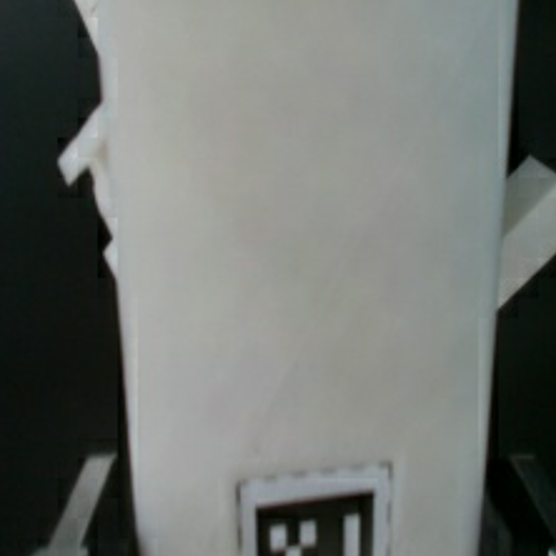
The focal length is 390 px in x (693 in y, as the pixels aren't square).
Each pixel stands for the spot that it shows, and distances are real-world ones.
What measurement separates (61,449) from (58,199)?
10.0 centimetres

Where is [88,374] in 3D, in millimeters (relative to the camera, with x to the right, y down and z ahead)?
(-122, 35, 258)

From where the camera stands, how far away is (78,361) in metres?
0.256

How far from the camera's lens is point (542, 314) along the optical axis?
0.245 metres

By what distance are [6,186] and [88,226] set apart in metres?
0.048

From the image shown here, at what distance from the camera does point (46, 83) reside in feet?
0.722

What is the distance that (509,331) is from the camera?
0.813ft

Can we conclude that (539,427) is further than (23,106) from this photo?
Yes

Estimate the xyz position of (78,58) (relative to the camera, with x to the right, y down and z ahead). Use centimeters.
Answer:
(-10.8, -6.7, 21.7)

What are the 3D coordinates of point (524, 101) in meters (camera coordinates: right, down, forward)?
(0.136, -0.055, 0.218)

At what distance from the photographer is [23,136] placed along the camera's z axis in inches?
8.91

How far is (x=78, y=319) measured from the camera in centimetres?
25.0

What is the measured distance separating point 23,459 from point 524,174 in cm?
33.0

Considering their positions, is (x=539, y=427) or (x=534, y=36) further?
(x=539, y=427)

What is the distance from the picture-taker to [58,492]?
27.8 cm

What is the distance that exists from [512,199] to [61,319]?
267 millimetres

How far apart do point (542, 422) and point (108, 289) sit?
284 mm

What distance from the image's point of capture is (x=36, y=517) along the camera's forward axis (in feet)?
0.928

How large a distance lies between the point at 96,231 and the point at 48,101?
4.7cm

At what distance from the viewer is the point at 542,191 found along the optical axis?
200 mm
